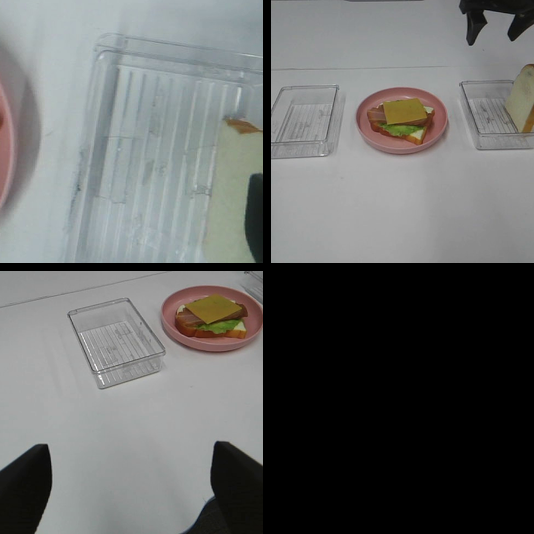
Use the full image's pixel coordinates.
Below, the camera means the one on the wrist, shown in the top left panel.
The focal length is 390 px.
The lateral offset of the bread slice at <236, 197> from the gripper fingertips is 8.4 cm right.
